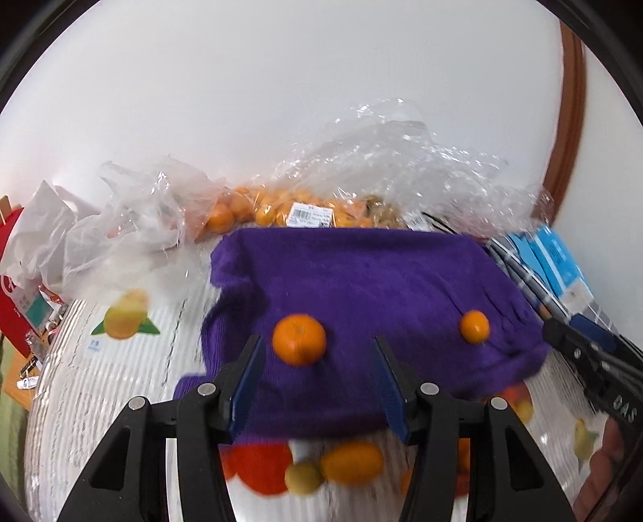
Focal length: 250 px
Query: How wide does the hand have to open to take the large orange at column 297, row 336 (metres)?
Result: Roughly 0.041 m
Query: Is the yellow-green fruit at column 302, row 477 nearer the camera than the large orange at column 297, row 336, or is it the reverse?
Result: The yellow-green fruit
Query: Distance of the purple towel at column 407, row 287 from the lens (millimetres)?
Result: Roughly 271 mm
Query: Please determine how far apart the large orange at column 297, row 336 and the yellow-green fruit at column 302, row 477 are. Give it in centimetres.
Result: Roughly 10.1 cm
